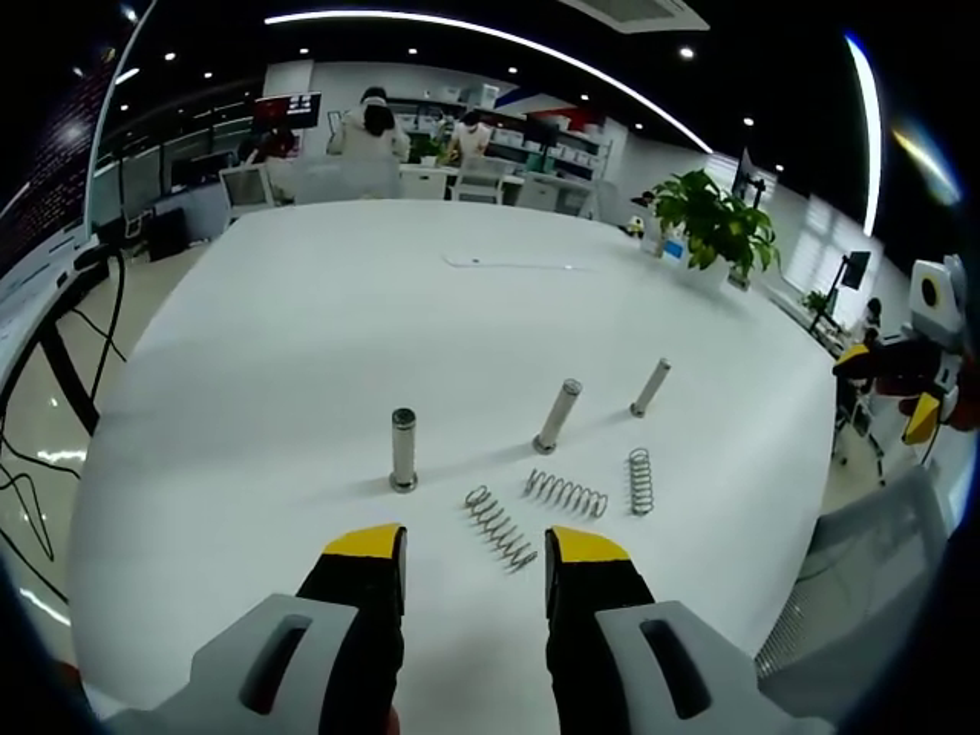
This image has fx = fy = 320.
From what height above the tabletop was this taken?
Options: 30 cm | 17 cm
17 cm
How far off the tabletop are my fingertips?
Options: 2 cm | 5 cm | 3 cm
5 cm
